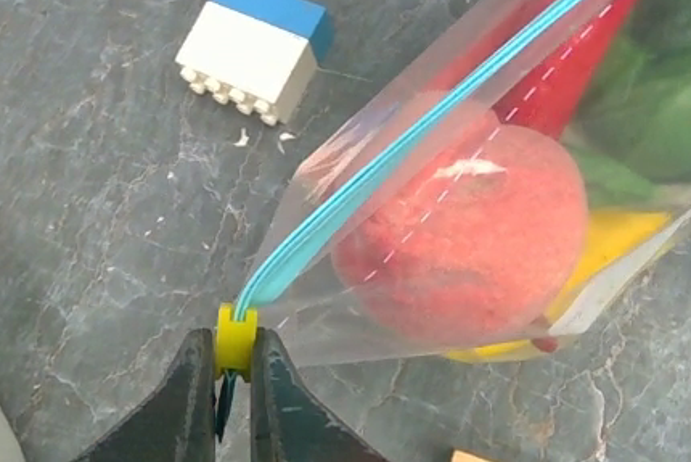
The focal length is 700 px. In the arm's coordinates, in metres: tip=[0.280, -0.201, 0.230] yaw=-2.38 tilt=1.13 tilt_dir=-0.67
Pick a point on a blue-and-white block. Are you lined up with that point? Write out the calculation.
Blue-and-white block: pixel (262, 34)
Where the gripper would land, going straight down: (359, 384)
Error right in the picture ≈ -0.038 m
Error up in the picture ≈ 0.182 m
Picture right, in the arm's axes = (cos(yaw), sin(yaw)) = (cos(-2.38), sin(-2.38)) = (-0.724, -0.690)
Picture up, in the arm's axes = (-sin(yaw), cos(yaw)) = (0.690, -0.724)
Move = error right * picture right + error up * picture up = -0.038 * (-0.724, -0.690) + 0.182 * (0.690, -0.724) = (0.153, -0.106) m
Target = tip + move = (0.280, -0.201) + (0.153, -0.106) = (0.433, -0.307) m
Distance to move = sqrt(0.153^2 + (-0.106)^2) = 0.186 m
Lined up (within 0.02 m)? 0.186 >= 0.02, so no
